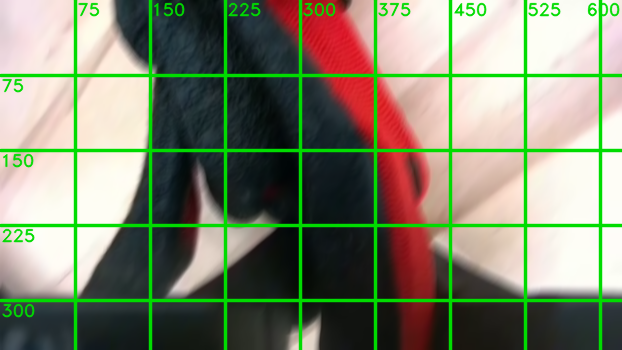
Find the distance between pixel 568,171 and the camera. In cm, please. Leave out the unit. 10.3
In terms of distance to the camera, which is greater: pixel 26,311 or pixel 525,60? pixel 525,60
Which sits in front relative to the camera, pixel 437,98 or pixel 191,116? pixel 191,116
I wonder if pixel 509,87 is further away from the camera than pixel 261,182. Yes.
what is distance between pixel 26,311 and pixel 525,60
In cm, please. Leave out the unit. 12.9
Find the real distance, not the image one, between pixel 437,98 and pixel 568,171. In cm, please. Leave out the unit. 4.9
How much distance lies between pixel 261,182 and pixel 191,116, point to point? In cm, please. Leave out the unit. 2.2
